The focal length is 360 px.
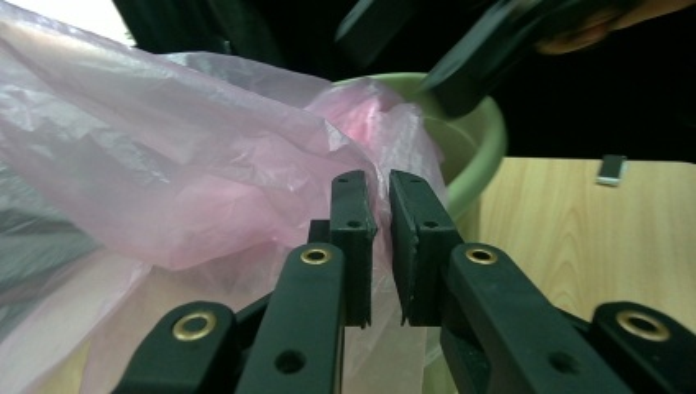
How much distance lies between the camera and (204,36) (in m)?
2.124

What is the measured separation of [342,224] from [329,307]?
0.025 meters

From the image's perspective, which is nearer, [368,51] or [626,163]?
[368,51]

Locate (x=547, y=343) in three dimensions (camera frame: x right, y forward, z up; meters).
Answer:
(0.029, 0.051, -0.021)

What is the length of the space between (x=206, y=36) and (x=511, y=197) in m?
2.197

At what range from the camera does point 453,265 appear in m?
0.071

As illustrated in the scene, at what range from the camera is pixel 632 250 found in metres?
0.320

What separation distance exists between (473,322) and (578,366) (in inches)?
0.69

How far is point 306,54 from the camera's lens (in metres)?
1.424

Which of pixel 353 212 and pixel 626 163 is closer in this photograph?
pixel 353 212

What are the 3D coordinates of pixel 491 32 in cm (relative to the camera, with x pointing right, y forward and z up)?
(5.0, 12.2, 5.7)

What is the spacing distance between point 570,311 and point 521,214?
129 millimetres

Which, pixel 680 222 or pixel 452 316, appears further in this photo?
pixel 680 222

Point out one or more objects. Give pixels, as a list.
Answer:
- pink bag (206, 181)

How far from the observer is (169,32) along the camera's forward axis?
81.95 inches

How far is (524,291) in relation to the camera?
0.062 meters

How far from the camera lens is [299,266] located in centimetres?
7.1

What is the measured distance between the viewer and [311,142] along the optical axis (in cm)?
14.0
